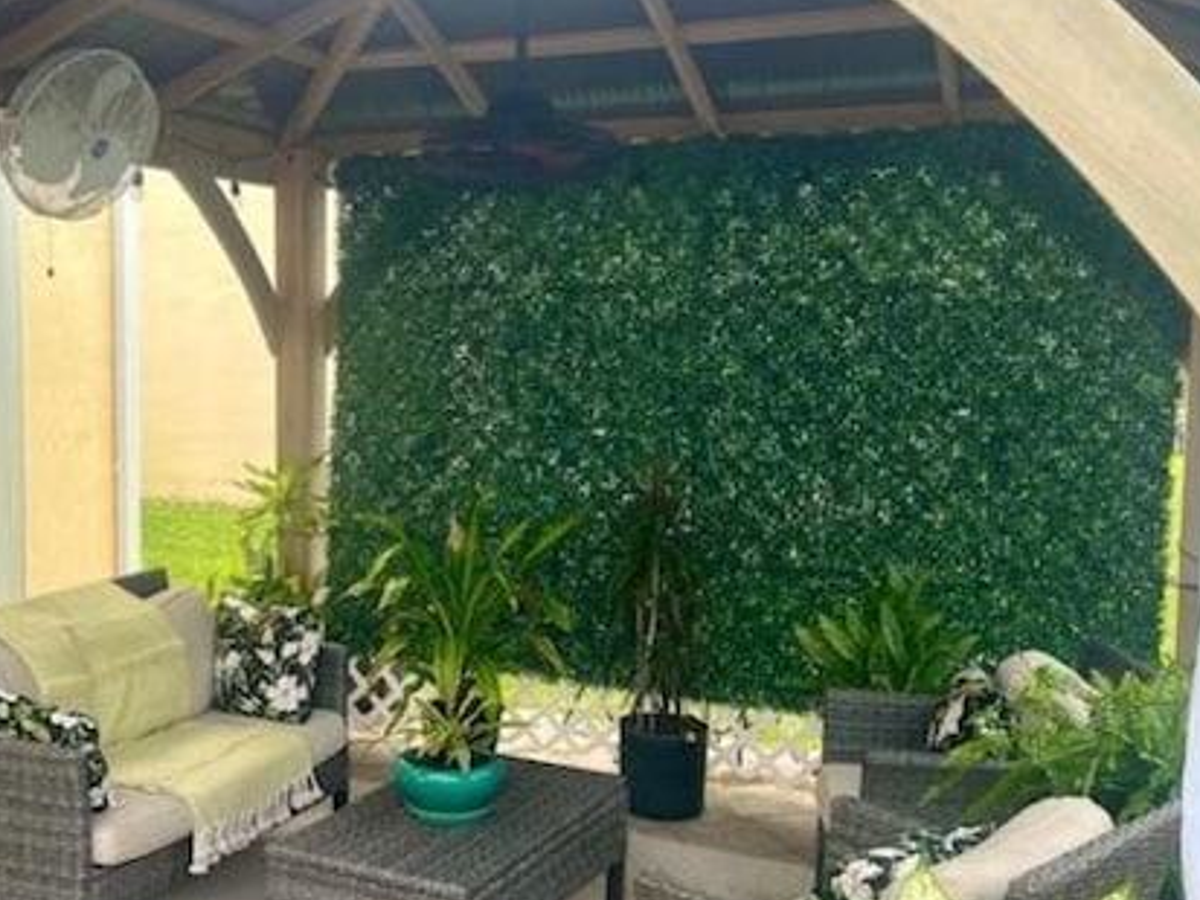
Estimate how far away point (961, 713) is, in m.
3.87
